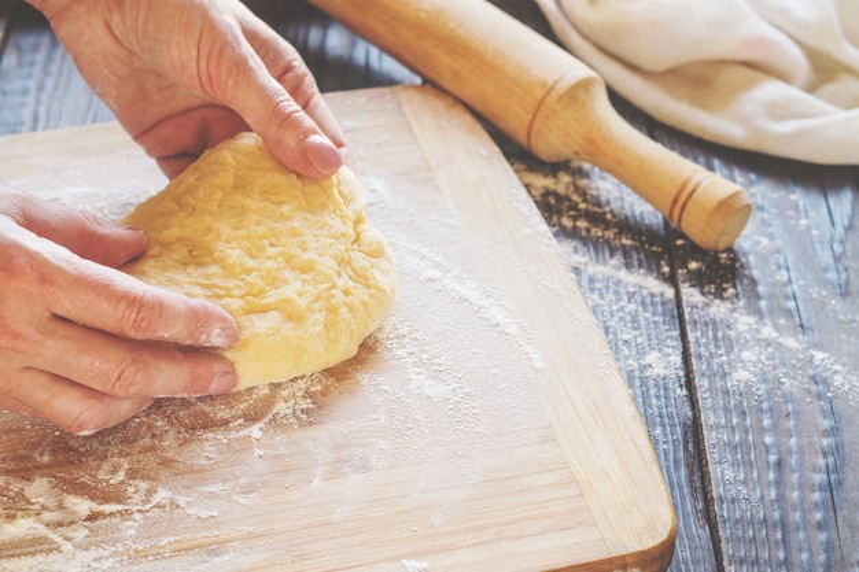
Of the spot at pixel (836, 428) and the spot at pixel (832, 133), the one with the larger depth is the spot at pixel (832, 133).
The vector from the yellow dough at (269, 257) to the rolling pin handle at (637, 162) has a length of 19.0 centimetres.
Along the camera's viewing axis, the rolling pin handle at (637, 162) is 69.7 centimetres out.
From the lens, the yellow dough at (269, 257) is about 61.0 centimetres away.
